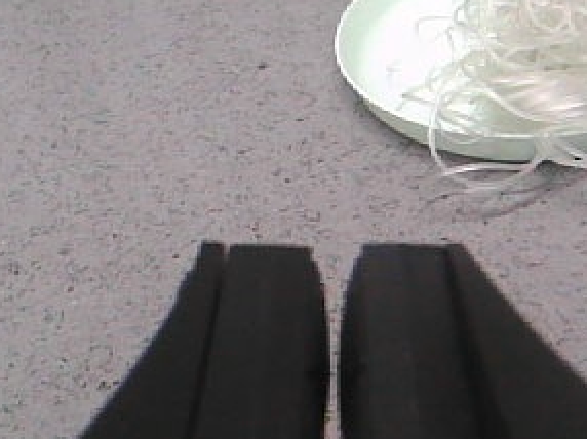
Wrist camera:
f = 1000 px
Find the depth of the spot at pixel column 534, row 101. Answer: 15.0in
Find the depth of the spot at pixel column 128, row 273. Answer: 15.7in
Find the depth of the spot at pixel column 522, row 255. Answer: 14.4in
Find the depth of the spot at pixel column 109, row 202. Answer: 17.2in
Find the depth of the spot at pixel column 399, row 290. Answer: 4.2in
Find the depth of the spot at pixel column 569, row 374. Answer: 3.4in
